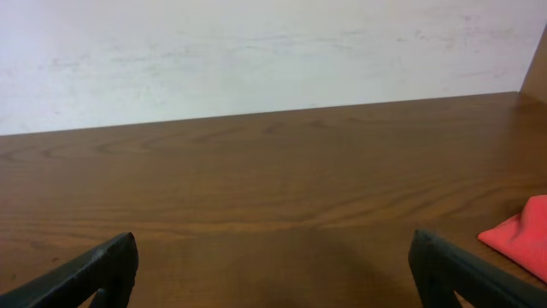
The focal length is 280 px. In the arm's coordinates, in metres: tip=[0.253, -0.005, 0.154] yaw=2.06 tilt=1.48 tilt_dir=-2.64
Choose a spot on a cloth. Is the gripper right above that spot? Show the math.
Cloth: pixel (517, 238)
Going straight down, the gripper lands: below the picture
Error right in the picture ≈ 0.220 m
Error up in the picture ≈ 0.123 m
Picture right, in the arm's axes = (cos(yaw), sin(yaw)) = (cos(2.06), sin(2.06)) = (-0.470, 0.883)
Picture up, in the arm's axes = (-sin(yaw), cos(yaw)) = (-0.883, -0.470)
Move = error right · picture right + error up · picture up = 0.220 · (-0.470, 0.883) + 0.123 · (-0.883, -0.470) = (-0.212, 0.136) m
Goal = tip + move = (0.253, -0.005) + (-0.212, 0.136) = (0.041, 0.131) m
Distance to move = √((-0.212)² + 0.136²) = 0.252 m
Lined up (within 0.02 m)? 0.252 ≥ 0.02, so no
